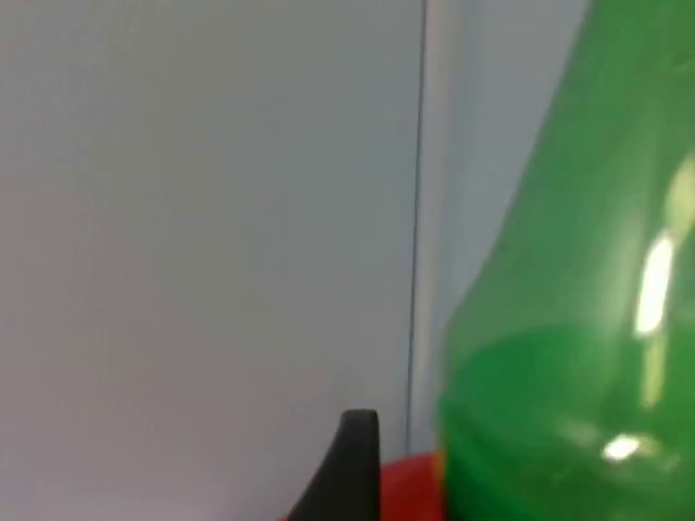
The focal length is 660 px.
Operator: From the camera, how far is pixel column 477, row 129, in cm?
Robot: Pixel column 477, row 129 sits about 31.2 cm away.
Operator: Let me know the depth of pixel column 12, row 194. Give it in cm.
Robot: Depth: 19.4 cm.
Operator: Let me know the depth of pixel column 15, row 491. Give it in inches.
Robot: Estimated at 8.6 in.
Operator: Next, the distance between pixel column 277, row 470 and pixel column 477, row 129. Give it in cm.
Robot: About 17.9 cm.
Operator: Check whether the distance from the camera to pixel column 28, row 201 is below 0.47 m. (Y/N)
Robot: Y
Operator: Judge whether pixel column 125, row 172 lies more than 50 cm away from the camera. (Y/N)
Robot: N
